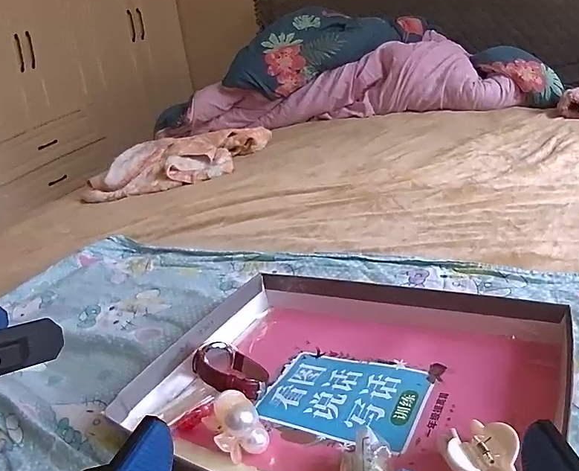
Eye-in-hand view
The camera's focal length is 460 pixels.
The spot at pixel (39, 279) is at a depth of 0.67 metres.
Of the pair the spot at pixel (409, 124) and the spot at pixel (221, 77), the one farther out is the spot at pixel (221, 77).
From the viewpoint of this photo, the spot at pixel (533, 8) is 1.58 metres away.
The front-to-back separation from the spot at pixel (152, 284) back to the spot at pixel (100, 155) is 1.91 metres.
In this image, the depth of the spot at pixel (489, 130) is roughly 1.09 metres.
